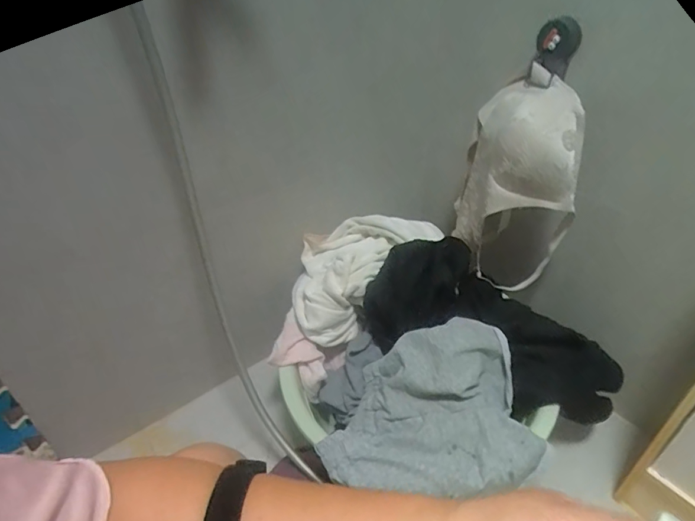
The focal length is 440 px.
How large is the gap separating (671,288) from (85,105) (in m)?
0.86

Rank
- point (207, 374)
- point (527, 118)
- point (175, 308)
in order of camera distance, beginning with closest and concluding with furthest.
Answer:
point (527, 118) → point (175, 308) → point (207, 374)

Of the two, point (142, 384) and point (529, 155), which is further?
point (142, 384)

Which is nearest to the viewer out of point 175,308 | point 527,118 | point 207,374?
point 527,118

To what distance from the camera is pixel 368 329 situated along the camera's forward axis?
775mm

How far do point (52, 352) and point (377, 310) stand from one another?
512 millimetres

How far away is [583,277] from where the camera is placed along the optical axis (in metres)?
0.81

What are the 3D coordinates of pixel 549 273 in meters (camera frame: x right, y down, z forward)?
(0.393, 0.026, 0.858)

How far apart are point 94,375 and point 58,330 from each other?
0.374ft

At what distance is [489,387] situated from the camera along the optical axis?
2.246 ft

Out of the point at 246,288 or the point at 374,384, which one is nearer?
the point at 374,384

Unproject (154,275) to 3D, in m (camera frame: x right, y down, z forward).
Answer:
(-0.300, 0.023, 0.687)

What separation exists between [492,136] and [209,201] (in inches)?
18.60

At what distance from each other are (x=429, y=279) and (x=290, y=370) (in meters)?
0.28

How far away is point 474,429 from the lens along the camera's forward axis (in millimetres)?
631

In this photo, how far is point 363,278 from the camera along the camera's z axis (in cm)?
74.9

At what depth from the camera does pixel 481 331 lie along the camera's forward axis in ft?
2.25

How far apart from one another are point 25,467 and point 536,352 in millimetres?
694

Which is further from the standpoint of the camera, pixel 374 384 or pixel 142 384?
pixel 142 384

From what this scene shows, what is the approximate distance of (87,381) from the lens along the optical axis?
2.418 feet

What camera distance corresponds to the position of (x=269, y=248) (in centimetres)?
88.7

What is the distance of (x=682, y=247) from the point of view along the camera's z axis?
2.213 feet

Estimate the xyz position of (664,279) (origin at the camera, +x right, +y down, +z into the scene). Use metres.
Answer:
(0.509, 0.031, 0.710)
